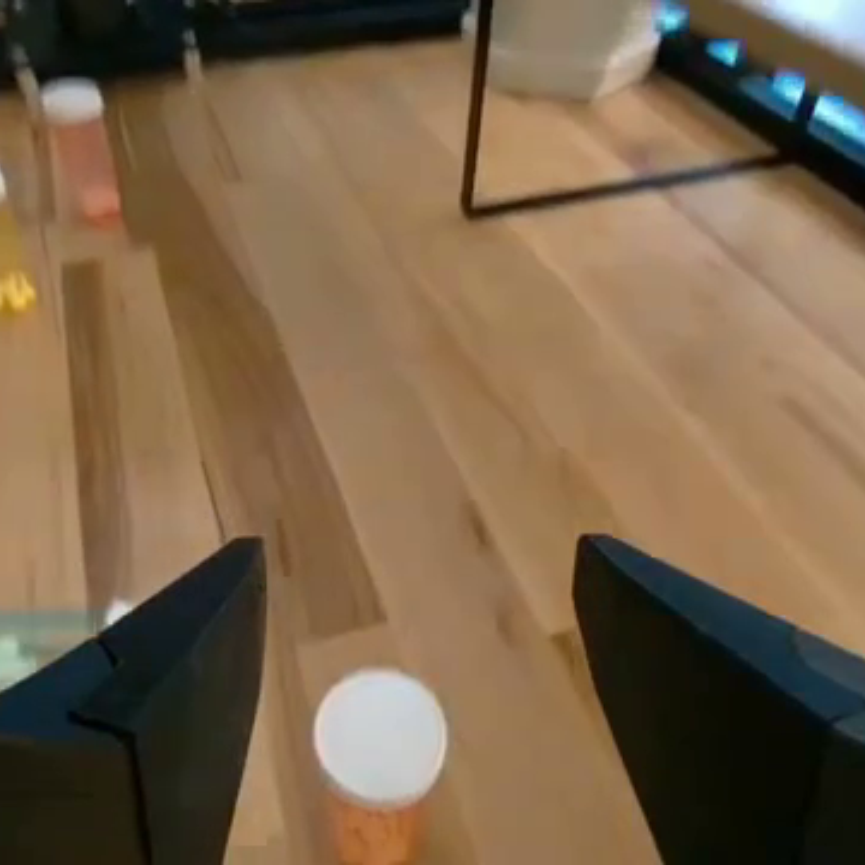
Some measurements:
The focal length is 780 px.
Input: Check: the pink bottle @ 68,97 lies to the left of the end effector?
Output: Yep.
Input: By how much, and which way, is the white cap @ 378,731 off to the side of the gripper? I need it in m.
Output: 0.007 meters to the left.
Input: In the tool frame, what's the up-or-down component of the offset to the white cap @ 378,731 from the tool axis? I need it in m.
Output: 0.052 meters down.
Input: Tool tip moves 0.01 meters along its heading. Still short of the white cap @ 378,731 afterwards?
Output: Yep.
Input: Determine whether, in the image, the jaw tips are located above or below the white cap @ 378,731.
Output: Above.
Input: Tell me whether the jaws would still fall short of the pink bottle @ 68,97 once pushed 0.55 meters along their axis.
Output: Nope.
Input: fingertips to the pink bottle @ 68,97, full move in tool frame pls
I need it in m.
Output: 0.148 meters to the left, 0.076 meters up and 0.299 meters forward.
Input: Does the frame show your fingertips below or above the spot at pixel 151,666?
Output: Above.
